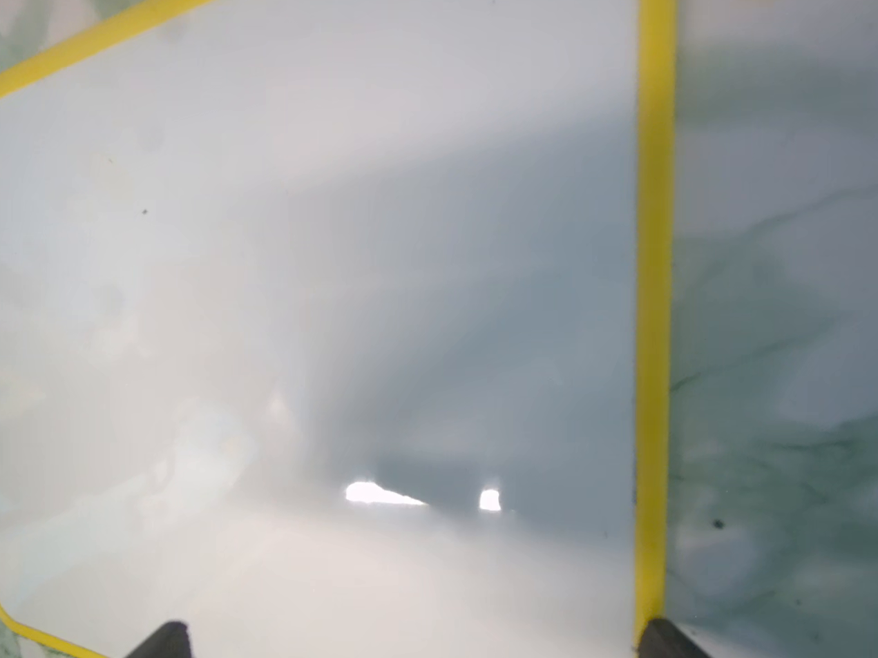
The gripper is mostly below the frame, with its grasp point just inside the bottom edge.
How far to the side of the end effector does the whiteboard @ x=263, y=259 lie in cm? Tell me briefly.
Just about 3.7 cm left.
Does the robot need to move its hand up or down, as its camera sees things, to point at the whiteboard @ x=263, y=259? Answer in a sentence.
It has to go up to point at the whiteboard @ x=263, y=259.
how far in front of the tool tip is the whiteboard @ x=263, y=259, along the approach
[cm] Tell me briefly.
Close to 6.4 cm.
